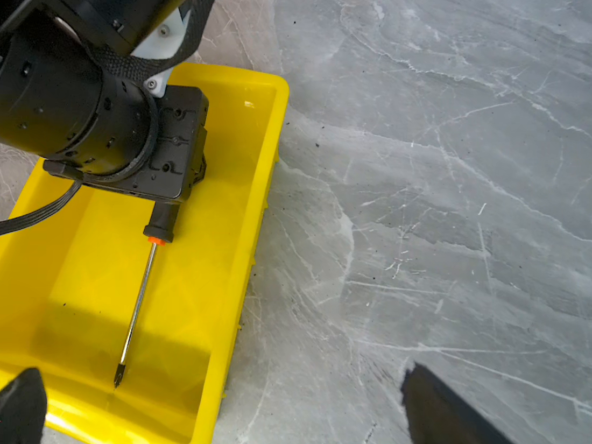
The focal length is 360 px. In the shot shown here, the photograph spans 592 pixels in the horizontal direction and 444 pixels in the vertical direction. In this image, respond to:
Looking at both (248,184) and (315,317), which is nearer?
(315,317)

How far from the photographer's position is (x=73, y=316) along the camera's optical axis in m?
0.278

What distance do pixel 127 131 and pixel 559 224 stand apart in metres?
0.321

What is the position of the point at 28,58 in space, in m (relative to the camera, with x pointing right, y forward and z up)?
(-0.095, 0.109, 0.054)

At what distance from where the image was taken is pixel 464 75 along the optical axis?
0.369 m

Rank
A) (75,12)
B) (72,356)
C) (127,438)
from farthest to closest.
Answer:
(72,356) → (127,438) → (75,12)

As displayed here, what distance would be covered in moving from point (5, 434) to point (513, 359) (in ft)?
0.978

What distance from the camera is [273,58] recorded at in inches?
14.81

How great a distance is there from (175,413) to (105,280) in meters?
0.114

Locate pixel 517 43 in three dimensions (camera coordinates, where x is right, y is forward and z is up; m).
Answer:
(0.208, 0.381, 0.162)

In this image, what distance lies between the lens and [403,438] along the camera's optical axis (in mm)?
267

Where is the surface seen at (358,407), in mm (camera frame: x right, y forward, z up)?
(39, 272, -116)

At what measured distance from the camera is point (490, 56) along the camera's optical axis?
0.376 meters

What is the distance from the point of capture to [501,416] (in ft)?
0.901

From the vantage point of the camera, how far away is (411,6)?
15.74 inches

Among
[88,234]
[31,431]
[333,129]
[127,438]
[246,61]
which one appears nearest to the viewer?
[31,431]

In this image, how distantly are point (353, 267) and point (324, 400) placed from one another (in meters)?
0.091

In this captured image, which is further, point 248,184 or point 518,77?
point 518,77

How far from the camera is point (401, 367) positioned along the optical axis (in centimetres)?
28.1

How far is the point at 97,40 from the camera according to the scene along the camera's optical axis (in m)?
0.120

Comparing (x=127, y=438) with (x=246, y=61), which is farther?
(x=246, y=61)

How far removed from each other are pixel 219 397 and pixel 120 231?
17.3 cm
